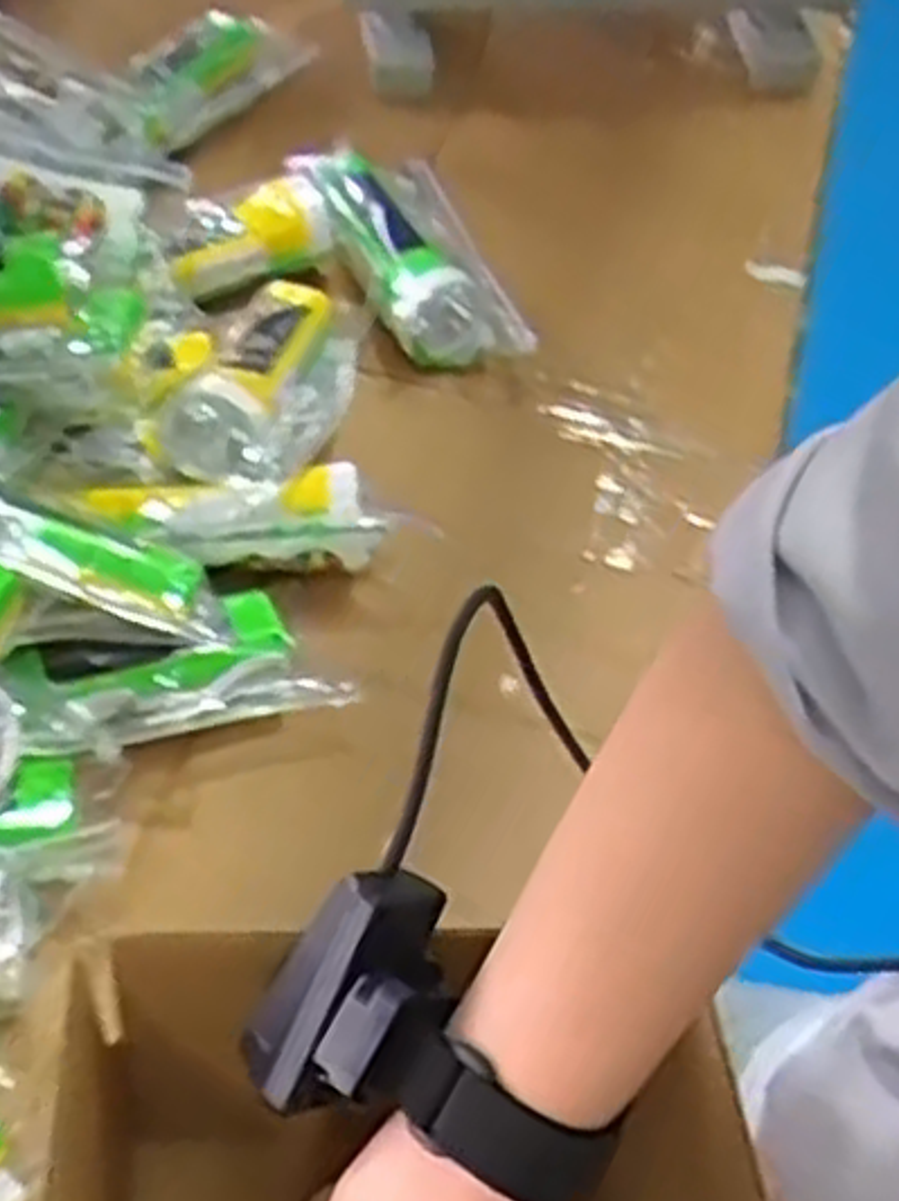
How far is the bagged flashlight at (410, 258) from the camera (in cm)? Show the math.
Opposite edges: (341, 145), (478, 364)
Real span ≈ 16.0 cm
Span in the image = √((478 - 341)² + (364 - 145)²) = 258 px
Focal length ≈ 1400 px
Distance = focal length × real span / span in the image = 1400 × 16.0 / 258 = 86.8 cm
